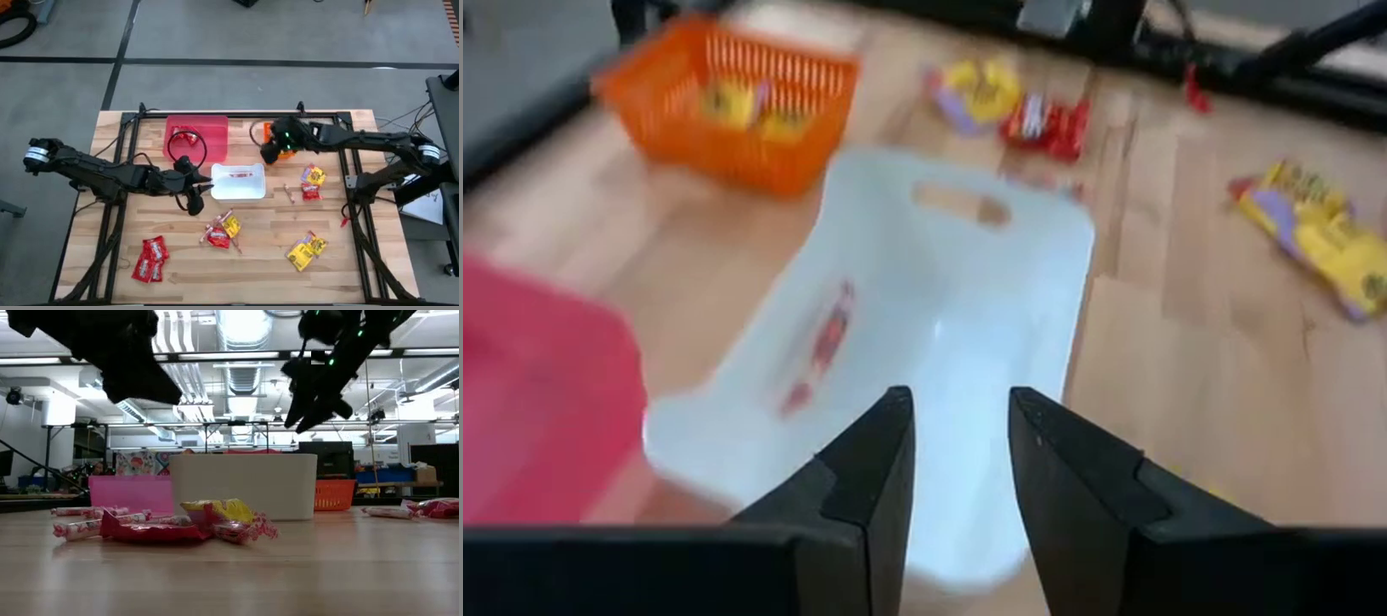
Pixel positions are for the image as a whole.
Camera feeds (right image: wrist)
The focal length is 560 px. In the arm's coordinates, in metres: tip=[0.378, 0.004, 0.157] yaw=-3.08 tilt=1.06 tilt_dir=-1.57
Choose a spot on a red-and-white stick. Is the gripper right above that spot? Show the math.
Red-and-white stick: at (820, 349)
Where the gripper would land: (899, 609)
Gap right in the image ≈ -0.045 m
Gap up in the image ≈ 0.121 m
Image right, in the arm's axes = (cos(yaw), sin(yaw)) = (cos(-3.08), sin(-3.08)) = (-0.998, -0.062)
Image up, in the arm's axes = (-sin(yaw), cos(yaw)) = (0.062, -0.998)
Move = gap right · image right + gap up · image up = -0.045 · (-0.998, -0.062) + 0.121 · (0.062, -0.998) = (0.052, -0.118) m
New position = tip + move = (0.378, 0.004) + (0.052, -0.118) = (0.430, -0.114) m
Distance to move = √(0.052² + (-0.118)²) = 0.129 m
Lined up (within 0.02 m)? 0.129 ≥ 0.02, so no
